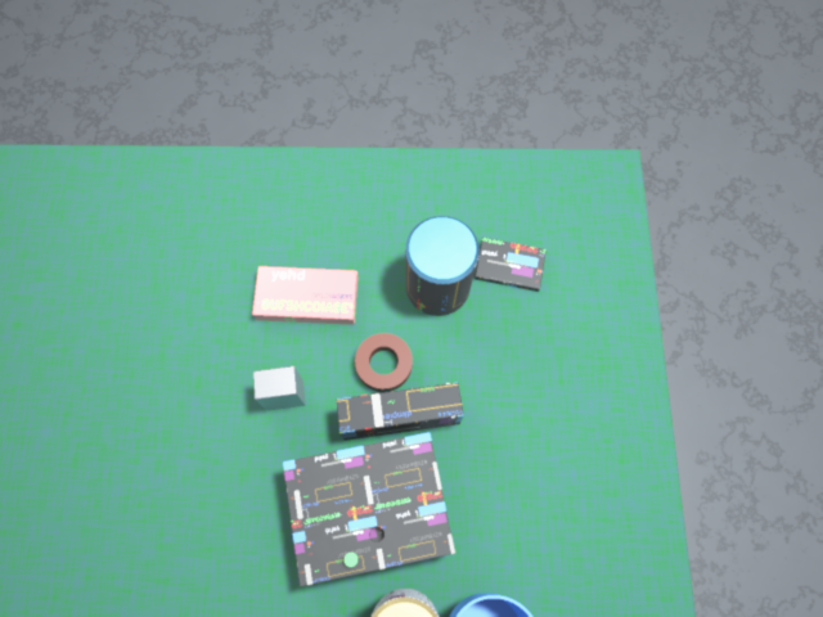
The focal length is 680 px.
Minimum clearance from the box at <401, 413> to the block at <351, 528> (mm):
12 mm
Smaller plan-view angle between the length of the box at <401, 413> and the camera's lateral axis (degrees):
8°
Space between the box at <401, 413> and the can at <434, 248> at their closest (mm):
88 mm
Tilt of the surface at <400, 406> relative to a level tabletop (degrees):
0°
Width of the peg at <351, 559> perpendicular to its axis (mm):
12 mm
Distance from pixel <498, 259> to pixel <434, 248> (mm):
130 mm
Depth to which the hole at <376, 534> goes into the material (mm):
15 mm
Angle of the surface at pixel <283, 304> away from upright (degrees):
90°
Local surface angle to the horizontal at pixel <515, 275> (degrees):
0°
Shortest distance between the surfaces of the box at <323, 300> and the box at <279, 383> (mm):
66 mm
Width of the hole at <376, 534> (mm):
14 mm
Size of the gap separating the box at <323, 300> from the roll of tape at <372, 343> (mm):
26 mm
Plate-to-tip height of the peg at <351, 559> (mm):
7 mm
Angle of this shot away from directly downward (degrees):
19°
